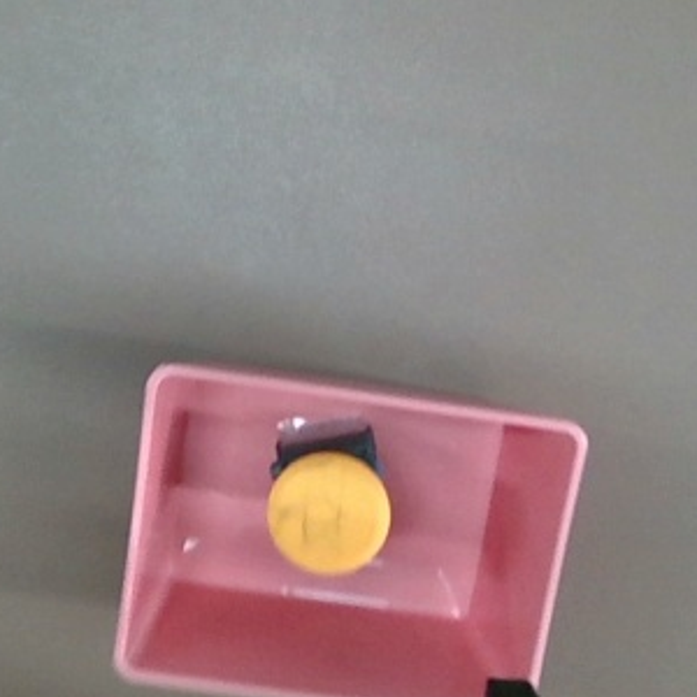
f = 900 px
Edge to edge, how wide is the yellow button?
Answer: around 3.8 centimeters
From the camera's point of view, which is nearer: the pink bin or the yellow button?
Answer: the yellow button
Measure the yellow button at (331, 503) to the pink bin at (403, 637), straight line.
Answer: around 10.4 centimeters
